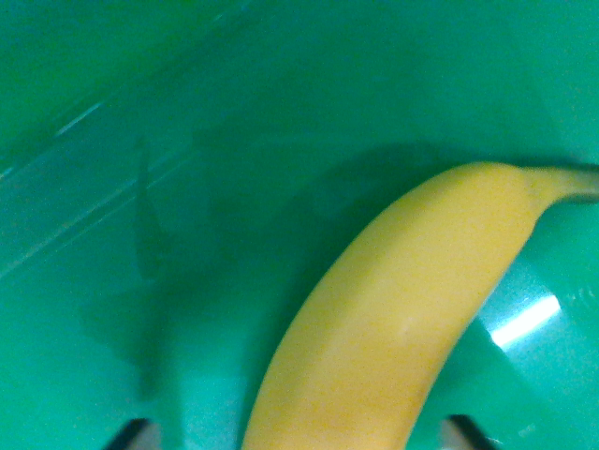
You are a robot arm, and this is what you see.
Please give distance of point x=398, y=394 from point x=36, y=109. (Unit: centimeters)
10.7 cm
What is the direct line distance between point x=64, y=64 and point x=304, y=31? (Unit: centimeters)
5.9 cm
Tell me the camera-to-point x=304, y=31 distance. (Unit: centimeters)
14.4 cm
